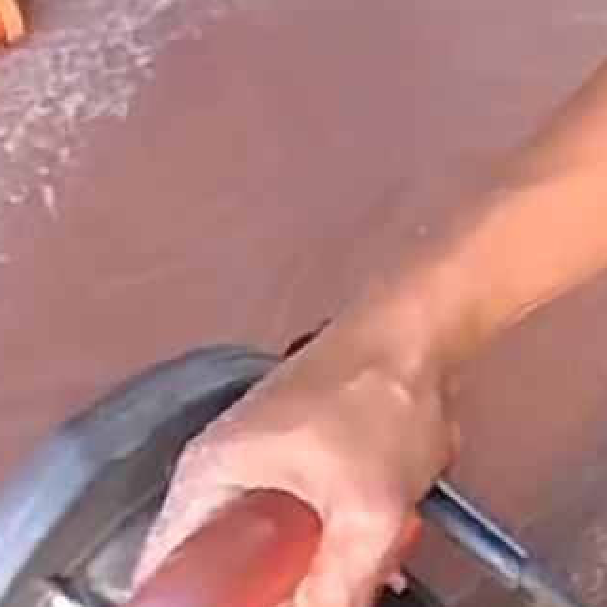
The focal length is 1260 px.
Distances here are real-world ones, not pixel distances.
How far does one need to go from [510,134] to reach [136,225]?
0.25 meters

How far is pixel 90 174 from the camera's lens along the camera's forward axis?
0.79 meters

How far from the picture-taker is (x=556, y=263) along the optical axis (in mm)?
431

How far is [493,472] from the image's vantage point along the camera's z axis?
64.4 cm

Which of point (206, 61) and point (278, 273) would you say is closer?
point (278, 273)

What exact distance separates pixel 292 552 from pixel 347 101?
1.601ft

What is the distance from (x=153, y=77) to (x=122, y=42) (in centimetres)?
4.0

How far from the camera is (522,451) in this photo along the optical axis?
64.9cm

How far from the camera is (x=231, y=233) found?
2.520 feet

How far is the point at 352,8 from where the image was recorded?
90.0cm

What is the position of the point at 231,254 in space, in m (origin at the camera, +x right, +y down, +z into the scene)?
(-0.043, -0.030, 0.756)

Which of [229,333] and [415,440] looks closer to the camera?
[415,440]

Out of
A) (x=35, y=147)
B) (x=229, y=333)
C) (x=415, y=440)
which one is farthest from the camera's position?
(x=35, y=147)

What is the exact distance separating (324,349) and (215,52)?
47.9 cm

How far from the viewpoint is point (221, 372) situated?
48.7 centimetres

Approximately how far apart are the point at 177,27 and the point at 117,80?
68mm

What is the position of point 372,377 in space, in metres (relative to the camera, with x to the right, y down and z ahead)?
(0.023, 0.024, 0.420)

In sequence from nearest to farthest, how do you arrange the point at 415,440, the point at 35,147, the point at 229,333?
the point at 415,440
the point at 229,333
the point at 35,147

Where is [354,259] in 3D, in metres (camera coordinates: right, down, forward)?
(0.031, -0.027, 0.751)

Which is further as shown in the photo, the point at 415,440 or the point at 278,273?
the point at 278,273

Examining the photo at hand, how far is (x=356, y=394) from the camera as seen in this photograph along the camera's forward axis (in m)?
0.42

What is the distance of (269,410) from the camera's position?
42.5 centimetres

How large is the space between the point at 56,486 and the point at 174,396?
0.05m
